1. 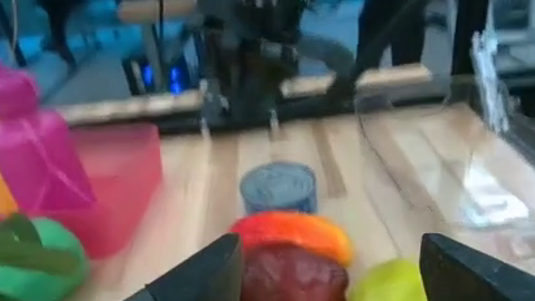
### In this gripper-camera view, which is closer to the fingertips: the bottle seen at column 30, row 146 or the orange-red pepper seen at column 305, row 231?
The orange-red pepper

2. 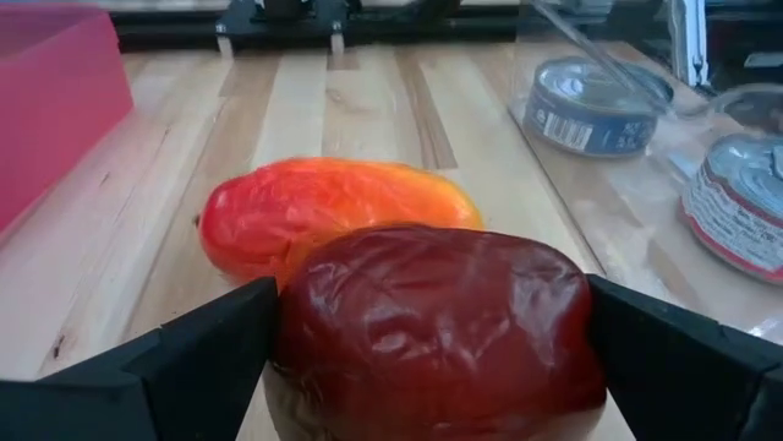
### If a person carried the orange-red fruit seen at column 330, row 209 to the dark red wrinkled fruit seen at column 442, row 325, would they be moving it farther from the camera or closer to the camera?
Closer

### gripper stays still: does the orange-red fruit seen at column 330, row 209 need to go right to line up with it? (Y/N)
Y

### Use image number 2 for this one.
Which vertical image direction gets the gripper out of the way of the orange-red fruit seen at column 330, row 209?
Down

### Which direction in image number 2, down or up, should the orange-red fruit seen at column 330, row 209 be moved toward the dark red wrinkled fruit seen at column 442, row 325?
Down

